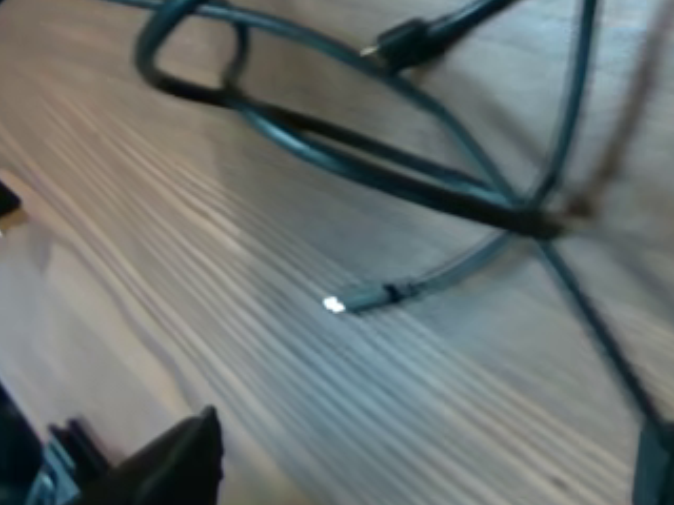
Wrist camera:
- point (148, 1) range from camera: 0.380 metres.
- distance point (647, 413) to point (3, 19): 0.550 metres.
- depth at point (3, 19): 0.556 metres.
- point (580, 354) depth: 0.212 metres.
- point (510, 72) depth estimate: 0.218 metres.
